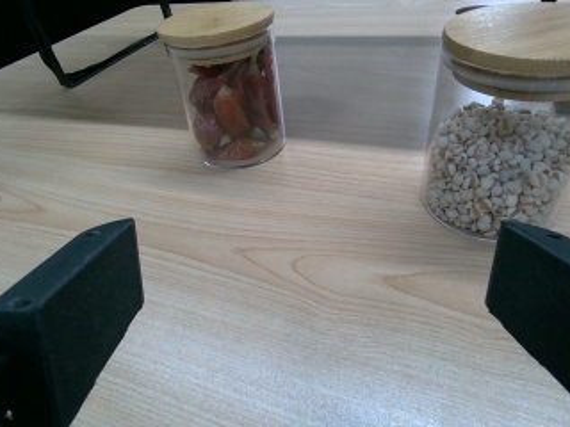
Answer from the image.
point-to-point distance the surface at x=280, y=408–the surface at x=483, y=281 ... 10.2cm
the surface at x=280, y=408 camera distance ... 13.7cm
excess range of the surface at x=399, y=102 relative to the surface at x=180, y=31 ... 9.3cm
